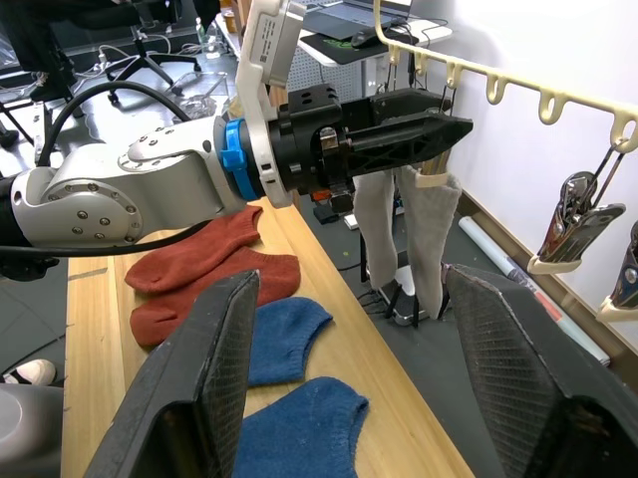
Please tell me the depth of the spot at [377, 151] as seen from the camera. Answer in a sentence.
Along the camera's viewing axis, the spot at [377, 151] is 216 mm out.

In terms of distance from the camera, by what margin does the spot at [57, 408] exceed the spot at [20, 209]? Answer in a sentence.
Along the optical axis, the spot at [57, 408] is offset behind the spot at [20, 209] by 157 mm.

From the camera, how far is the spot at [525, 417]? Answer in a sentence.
The distance between the lens and the spot at [525, 417] is 65 mm.

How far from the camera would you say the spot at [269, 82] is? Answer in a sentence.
The camera sees the spot at [269, 82] at a depth of 217 mm.

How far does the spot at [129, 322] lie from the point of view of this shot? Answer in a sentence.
Looking through the camera, the spot at [129, 322] is about 426 mm away.

